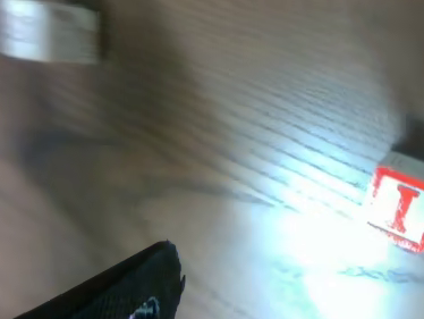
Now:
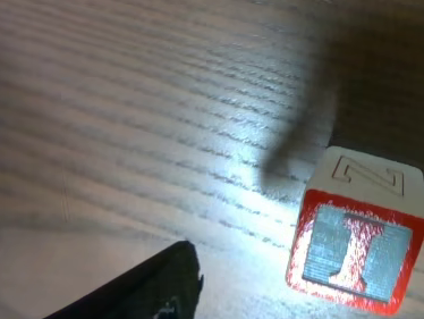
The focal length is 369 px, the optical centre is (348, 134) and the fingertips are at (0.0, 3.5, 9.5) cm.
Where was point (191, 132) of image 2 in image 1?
[301, 135]
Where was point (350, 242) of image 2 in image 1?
[399, 202]
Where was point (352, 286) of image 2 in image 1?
[397, 230]
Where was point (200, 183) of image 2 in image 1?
[301, 169]
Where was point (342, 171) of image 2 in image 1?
[397, 162]
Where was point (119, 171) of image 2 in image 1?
[250, 156]
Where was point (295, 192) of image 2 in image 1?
[365, 181]
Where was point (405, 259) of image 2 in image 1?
out of view
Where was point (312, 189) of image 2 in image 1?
[381, 167]
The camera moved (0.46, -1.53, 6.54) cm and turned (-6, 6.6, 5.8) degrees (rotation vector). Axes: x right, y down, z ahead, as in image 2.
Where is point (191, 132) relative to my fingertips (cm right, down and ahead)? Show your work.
In image 1: (301, 135)
Lens distortion: small
Corrected for the turn = (301, 135) rotated by (6, -6.6, -5.8) degrees = (255, 103)
Disparity in x = 255 - 191 = 64 px
Pixels from centre = 255 - 348 = -93 px
Depth = (focal length * move right - pixels from centre * move ahead) / disparity = (369 * 0.46 - (-93) * 6.54) / 64 = (169.74 - (-608.22)) / 64 = 777.96 / 64 = 12.2 cm
Right of the camera = (x - centre x) * depth / focal length = (191 - 348) * 12.2 / 369 = -5.2 cm
Down from the camera = (y - centre y) * depth / focal length = (132 - 134) * 12.2 / 369 = -0.1 cm
Offset = (right, down, depth) - fingertips = (-5.2, -0.1, 12.2) - (0.0, 3.5, 9.5) = (-5.2, -3.6, 2.7) cm
Between the fingers? no
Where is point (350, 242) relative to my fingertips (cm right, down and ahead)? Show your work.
In image 1: (399, 202)
Lens distortion: small
Corrected for the turn = (399, 202) rotated by (6, -6.6, -5.8) degrees = (360, 159)
Disparity in y = 159 - 242 = -83 px
Pixels from centre = 159 - 134 = 25 px
Depth = (focal length * move down - pixels from centre * move ahead) / disparity = (369 * (-1.53) - 25 * 6.54) / (-83) = (-564.57 - 163.5) / (-83) = -728.07 / (-83) = 8.8 cm
Right of the camera = (x - centre x) * depth / focal length = (350 - 348) * 8.8 / 369 = 0.0 cm
Down from the camera = (y - centre y) * depth / focal length = (242 - 134) * 8.8 / 369 = 2.6 cm
Offset = (right, down, depth) - fingertips = (0.0, 2.6, 8.8) - (0.0, 3.5, 9.5) = (0.0, -0.9, -0.7) cm
Between the fingers? maybe
